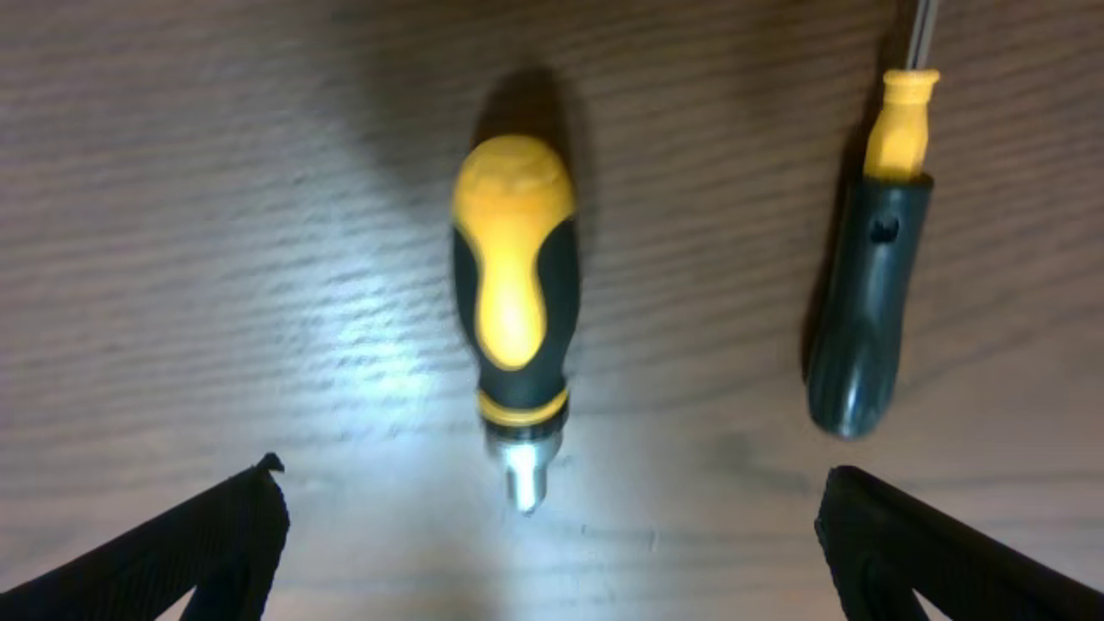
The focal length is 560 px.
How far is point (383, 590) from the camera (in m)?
0.204
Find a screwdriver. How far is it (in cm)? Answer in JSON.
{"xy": [514, 249], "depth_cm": 11.3}
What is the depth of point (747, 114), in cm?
13.4
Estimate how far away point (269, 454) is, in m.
0.171
